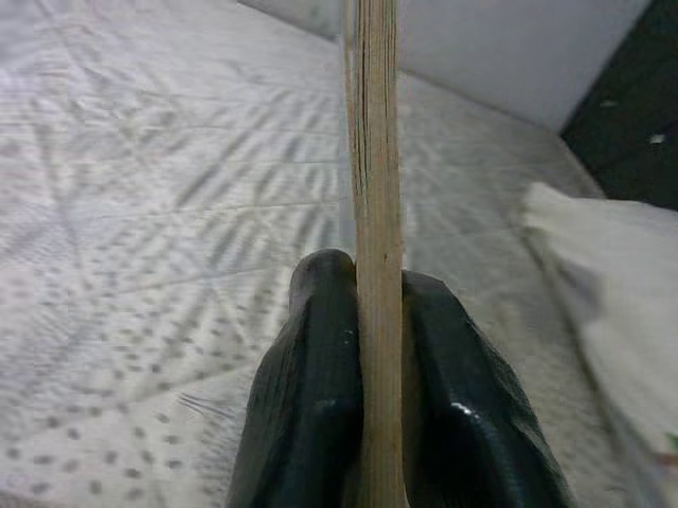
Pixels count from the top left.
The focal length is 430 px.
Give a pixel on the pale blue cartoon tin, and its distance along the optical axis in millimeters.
not visible

